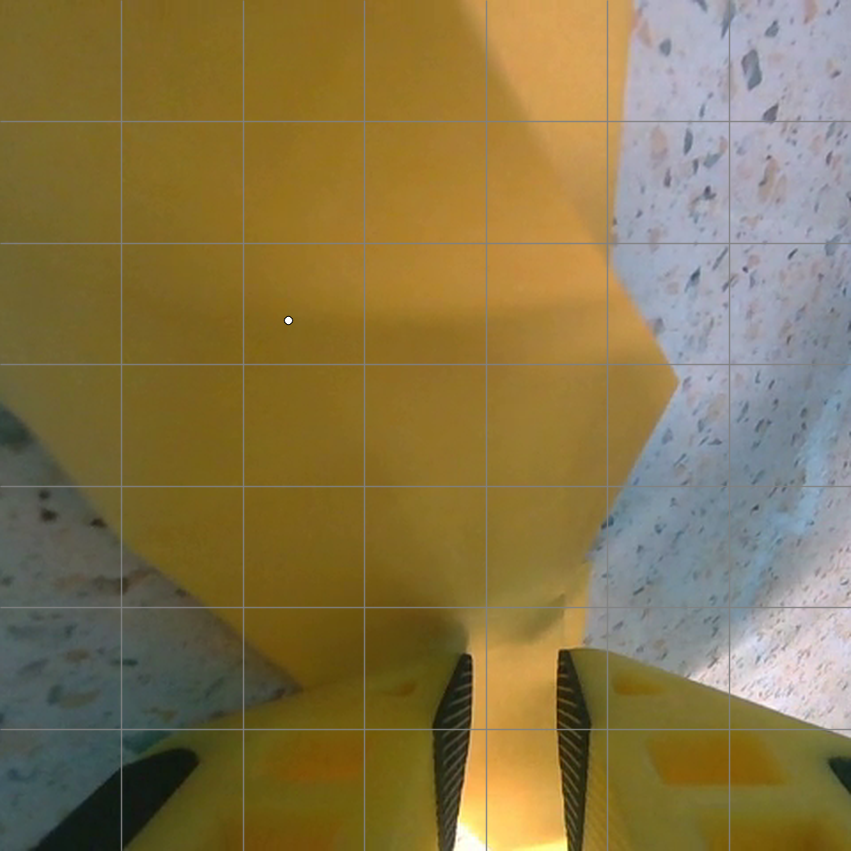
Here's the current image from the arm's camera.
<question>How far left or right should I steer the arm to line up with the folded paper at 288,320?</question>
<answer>Left: 1.8 cm.</answer>
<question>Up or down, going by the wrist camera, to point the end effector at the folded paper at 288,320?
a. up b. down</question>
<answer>a.</answer>
